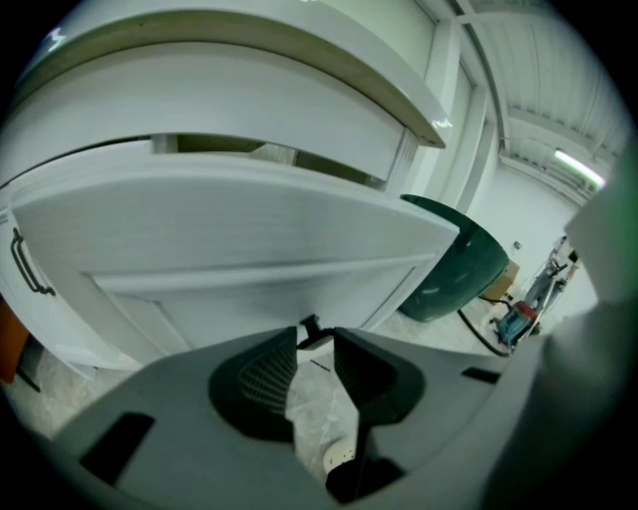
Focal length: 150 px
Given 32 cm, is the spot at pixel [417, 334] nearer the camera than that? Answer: no
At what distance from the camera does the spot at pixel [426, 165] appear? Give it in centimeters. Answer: Maybe 85 cm.
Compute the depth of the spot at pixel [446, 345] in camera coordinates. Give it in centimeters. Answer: It's about 70 cm away.
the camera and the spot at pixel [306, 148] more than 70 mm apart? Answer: yes
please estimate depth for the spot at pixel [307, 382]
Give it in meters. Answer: It's roughly 0.47 m from the lens.
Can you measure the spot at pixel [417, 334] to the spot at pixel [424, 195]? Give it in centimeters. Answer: 130 cm
